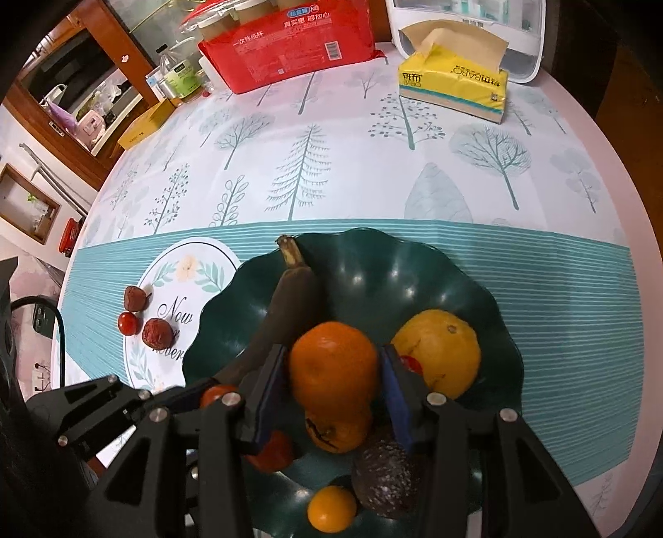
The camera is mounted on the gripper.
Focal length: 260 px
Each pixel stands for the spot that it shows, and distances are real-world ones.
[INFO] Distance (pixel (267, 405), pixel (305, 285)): 3.5 inches
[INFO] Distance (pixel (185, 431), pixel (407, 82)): 14.3 inches
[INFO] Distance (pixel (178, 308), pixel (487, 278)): 10.8 inches
